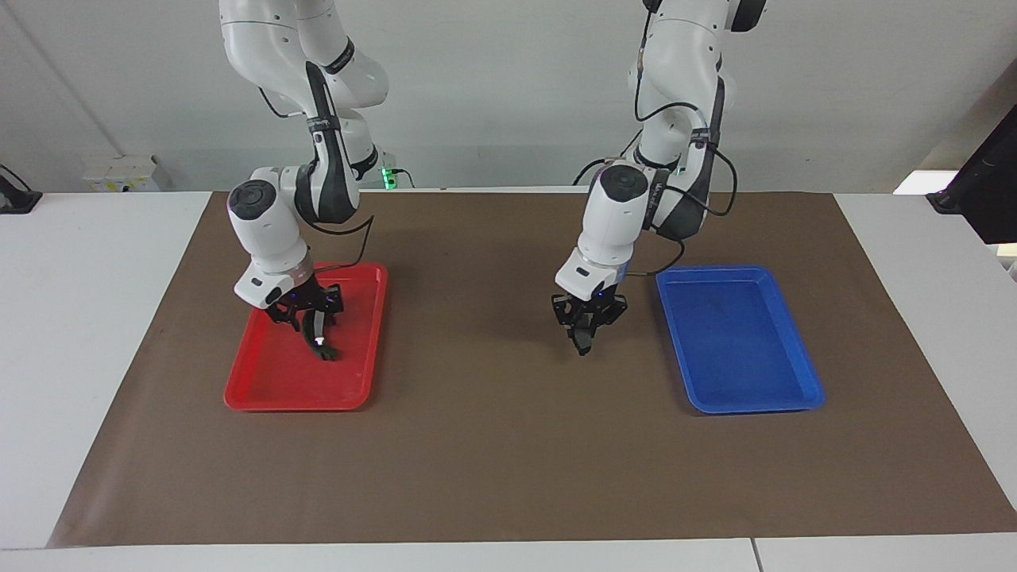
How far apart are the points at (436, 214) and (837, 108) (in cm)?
161.4
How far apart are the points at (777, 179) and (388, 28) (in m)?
1.68
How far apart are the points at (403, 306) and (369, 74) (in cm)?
52.3
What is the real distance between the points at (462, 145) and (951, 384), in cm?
158.7
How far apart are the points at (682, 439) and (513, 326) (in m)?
0.39
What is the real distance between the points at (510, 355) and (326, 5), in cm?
77.4
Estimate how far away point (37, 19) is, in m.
1.44
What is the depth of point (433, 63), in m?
1.62
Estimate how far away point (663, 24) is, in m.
0.75
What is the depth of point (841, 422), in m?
0.91
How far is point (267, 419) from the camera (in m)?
0.89
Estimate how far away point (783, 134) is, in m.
1.91
